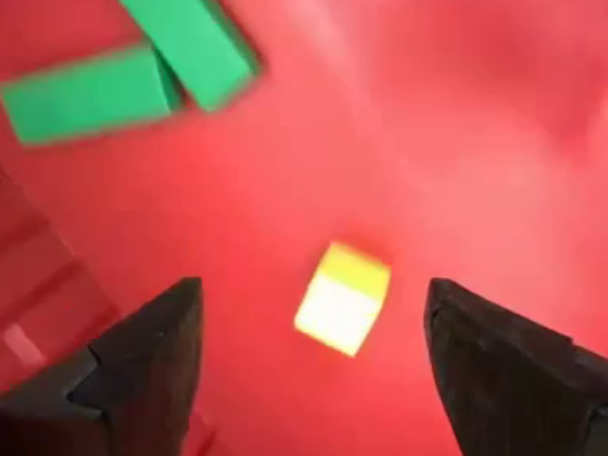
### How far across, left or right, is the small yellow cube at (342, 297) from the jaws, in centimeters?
Right 1.8 centimeters

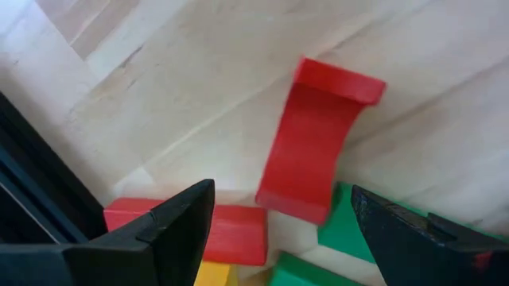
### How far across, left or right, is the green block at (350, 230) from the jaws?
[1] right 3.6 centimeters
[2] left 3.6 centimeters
1

